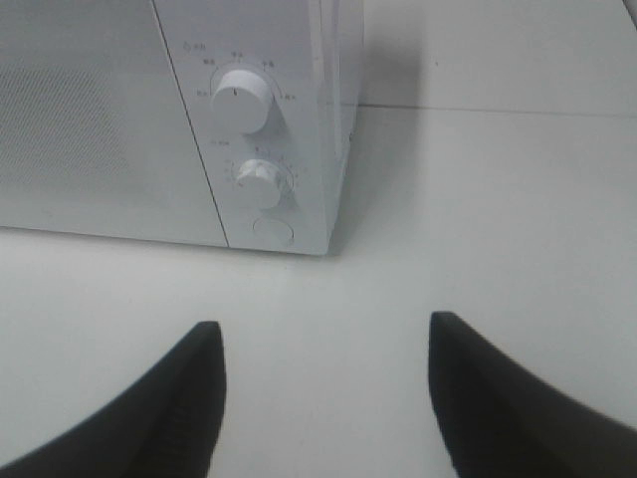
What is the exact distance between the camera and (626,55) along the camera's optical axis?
66.3cm

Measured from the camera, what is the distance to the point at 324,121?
359mm

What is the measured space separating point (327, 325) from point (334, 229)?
10.5cm

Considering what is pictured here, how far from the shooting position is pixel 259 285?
0.448m

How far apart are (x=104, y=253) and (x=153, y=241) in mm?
47

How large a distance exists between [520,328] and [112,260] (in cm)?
36.9

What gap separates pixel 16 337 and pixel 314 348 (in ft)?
0.831

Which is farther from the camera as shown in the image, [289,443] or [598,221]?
[598,221]

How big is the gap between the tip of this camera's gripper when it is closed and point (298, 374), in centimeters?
28.5

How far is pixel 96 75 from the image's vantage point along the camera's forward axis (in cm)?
33.1

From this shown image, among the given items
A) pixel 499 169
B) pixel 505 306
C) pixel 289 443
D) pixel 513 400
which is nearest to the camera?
pixel 513 400

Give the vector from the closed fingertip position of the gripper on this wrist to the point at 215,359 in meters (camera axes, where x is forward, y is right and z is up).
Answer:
(-0.010, -0.023, 0.001)

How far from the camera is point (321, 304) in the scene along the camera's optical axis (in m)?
0.432

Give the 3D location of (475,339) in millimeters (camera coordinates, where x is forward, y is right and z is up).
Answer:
(100, 31, -23)

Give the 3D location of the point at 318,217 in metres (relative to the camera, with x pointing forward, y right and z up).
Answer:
(0.404, -0.001, 0.003)

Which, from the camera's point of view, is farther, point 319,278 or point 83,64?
point 319,278

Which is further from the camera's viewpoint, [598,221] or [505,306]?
[598,221]

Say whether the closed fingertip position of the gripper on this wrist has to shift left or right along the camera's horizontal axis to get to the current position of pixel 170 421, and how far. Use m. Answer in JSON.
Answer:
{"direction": "left", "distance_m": 0.024}

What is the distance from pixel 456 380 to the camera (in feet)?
0.328

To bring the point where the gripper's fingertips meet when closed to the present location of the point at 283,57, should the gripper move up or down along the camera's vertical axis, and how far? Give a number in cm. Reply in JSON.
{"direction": "up", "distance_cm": 13.0}

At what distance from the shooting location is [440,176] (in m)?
0.528

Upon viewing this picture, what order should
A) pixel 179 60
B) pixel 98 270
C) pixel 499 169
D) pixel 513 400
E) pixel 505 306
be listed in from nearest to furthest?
1. pixel 513 400
2. pixel 179 60
3. pixel 505 306
4. pixel 98 270
5. pixel 499 169

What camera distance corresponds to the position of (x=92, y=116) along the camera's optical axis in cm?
35.9

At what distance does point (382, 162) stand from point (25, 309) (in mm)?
373

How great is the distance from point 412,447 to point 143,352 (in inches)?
8.79

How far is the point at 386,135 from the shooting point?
0.576m

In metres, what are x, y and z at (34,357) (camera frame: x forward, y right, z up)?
(0.413, -0.234, -0.111)
